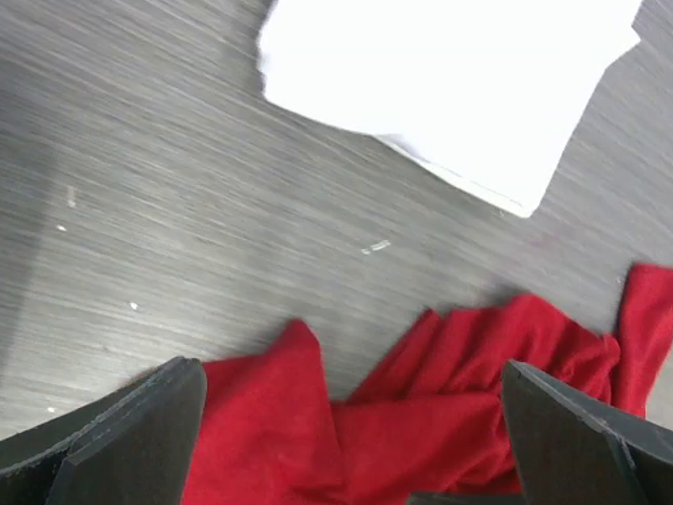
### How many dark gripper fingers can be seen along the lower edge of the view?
two

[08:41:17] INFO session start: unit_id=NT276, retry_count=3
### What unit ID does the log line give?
NT276

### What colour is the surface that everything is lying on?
grey

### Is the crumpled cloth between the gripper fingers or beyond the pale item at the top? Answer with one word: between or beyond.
Between

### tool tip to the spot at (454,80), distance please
21.2cm

